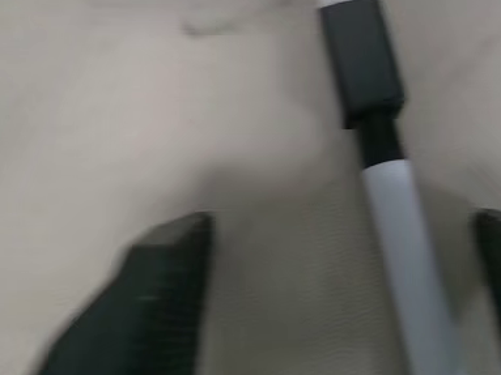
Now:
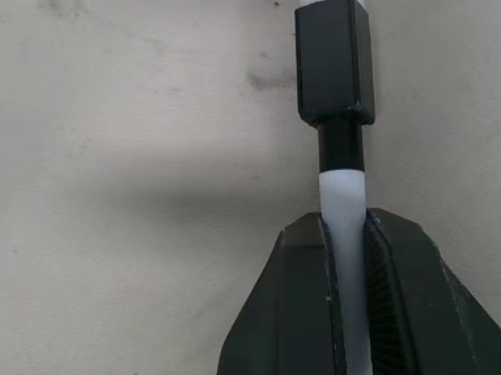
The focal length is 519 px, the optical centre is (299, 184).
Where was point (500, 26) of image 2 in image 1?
out of view
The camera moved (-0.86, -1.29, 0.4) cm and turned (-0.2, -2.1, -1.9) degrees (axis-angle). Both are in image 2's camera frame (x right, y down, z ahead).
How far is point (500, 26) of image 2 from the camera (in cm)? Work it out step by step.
Same point in image 1: out of view, so can't triangulate
Depth ~ 10.8 cm
